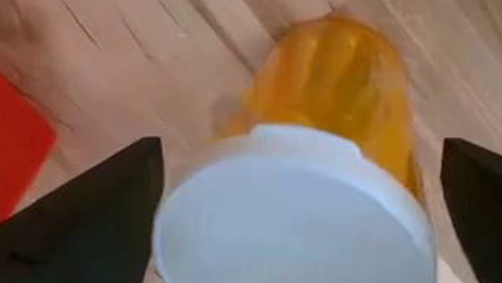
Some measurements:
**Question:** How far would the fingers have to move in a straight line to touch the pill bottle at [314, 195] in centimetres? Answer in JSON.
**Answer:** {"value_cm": 3.9}

